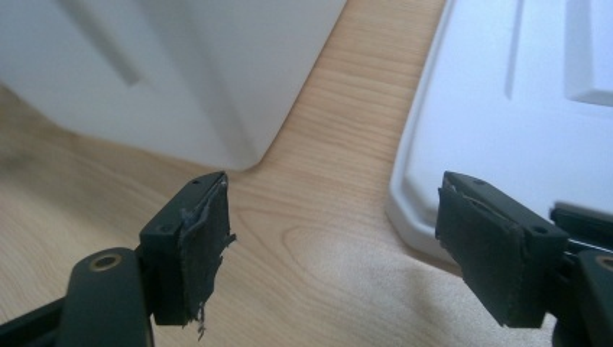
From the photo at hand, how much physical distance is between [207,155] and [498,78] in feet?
0.469

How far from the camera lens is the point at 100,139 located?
0.685 ft

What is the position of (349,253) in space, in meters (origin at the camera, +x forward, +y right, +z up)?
(0.139, 0.019, -0.036)

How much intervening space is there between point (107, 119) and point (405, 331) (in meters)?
0.168

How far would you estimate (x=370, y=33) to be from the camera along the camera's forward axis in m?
0.220

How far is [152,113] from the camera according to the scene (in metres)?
0.137

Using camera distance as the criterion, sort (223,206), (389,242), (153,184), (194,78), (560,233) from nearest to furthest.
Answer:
1. (560,233)
2. (223,206)
3. (194,78)
4. (389,242)
5. (153,184)

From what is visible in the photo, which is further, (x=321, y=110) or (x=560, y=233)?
(x=321, y=110)

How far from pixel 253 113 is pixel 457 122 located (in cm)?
9.0

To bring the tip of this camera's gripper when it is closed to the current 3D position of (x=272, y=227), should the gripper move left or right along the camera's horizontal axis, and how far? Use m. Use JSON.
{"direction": "left", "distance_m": 0.025}

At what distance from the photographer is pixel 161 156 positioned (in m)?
0.190

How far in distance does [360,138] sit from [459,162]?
0.059m

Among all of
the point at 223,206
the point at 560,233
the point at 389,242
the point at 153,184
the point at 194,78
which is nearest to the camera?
the point at 560,233

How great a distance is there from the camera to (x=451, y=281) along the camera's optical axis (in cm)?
12.6

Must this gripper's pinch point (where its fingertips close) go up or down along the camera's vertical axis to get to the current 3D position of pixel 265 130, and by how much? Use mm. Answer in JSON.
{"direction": "up", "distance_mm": 28}

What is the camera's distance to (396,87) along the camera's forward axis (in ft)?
0.619

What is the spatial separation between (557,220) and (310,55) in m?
0.149

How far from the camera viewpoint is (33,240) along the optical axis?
0.173 metres

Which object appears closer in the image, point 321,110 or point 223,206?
point 223,206

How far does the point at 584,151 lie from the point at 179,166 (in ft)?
0.624

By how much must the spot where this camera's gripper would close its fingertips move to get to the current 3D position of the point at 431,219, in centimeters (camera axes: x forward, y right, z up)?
(0.8, 3.9, -1.1)

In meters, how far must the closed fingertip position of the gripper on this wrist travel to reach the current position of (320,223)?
0.041

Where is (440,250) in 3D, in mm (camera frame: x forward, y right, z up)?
(127, 54, -32)

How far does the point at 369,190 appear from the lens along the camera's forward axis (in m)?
0.154

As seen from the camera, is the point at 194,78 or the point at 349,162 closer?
the point at 194,78

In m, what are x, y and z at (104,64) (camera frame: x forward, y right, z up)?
(0.113, -0.073, 0.039)

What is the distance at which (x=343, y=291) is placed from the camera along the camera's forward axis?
13.1cm
